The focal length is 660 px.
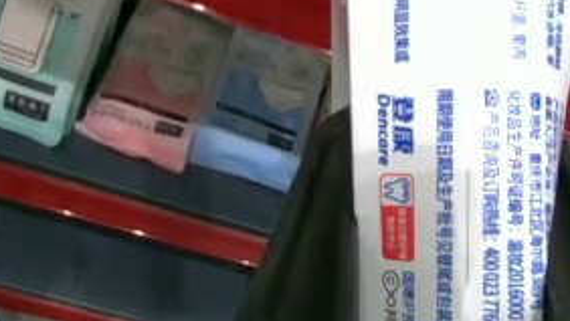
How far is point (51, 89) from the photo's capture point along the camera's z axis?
0.711 meters

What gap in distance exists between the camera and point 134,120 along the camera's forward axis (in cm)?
72.9

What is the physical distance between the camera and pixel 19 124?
28.31 inches

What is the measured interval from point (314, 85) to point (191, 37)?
0.496 ft

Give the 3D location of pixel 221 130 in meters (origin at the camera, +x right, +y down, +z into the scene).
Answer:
(-0.070, -0.032, 0.736)

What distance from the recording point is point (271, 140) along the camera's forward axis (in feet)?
2.437

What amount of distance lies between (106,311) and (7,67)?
0.488 meters

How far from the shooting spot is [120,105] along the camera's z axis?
2.400 ft

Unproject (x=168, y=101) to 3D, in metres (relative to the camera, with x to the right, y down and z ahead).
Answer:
(-0.127, -0.063, 0.742)

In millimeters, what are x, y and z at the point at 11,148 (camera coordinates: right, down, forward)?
(-282, -12, 728)

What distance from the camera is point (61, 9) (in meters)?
0.700

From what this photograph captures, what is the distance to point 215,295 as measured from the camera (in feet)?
3.581

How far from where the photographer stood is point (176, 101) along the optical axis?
74.3 cm

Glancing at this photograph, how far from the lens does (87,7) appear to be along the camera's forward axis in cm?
70.4
